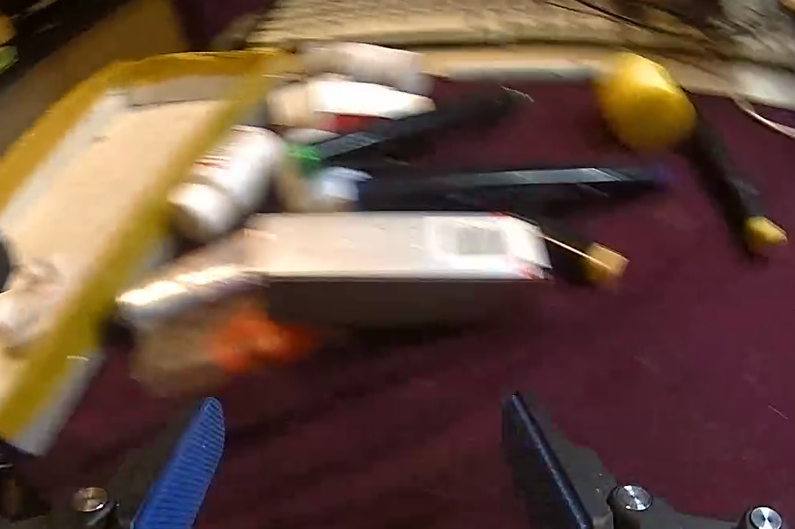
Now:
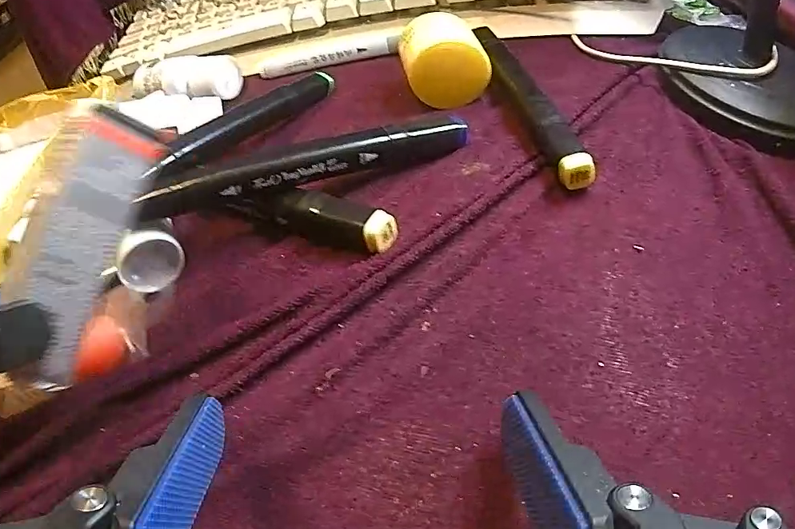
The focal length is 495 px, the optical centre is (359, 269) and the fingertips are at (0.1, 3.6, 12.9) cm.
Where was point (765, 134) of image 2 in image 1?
out of view
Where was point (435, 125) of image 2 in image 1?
[641, 168]
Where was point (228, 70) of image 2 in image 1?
[406, 65]
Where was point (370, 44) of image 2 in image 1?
[561, 70]
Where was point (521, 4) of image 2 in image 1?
[690, 55]
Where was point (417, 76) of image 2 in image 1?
[620, 115]
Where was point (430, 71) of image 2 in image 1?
[636, 113]
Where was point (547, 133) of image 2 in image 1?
[738, 195]
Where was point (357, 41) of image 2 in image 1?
[544, 64]
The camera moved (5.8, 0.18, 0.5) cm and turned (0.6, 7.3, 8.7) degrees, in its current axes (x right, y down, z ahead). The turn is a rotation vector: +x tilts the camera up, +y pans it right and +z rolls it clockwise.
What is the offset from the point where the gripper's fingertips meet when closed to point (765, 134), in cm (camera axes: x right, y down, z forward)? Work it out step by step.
In image 1: out of view, so can't triangulate
Depth by eye ≈ 15.3 cm
Right of the camera ≈ 17.4 cm
Down from the camera ≈ -5.8 cm
From the fingertips = (right, down, depth) - fingertips = (17.4, -5.8, 15.3) - (0.1, 3.6, 12.9) = (17.3, -9.4, 2.4) cm
Between the fingers? no
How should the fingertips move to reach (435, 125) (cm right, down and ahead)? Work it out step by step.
In image 1: (641, 168)
Lens distortion: too large to triangulate
Depth by eye ≈ 19.7 cm
Right of the camera ≈ 3.1 cm
Down from the camera ≈ -6.0 cm
From the fingertips = (right, down, depth) - fingertips = (3.1, -6.0, 19.7) - (0.1, 3.6, 12.9) = (3.0, -9.6, 6.8) cm
Between the fingers? no
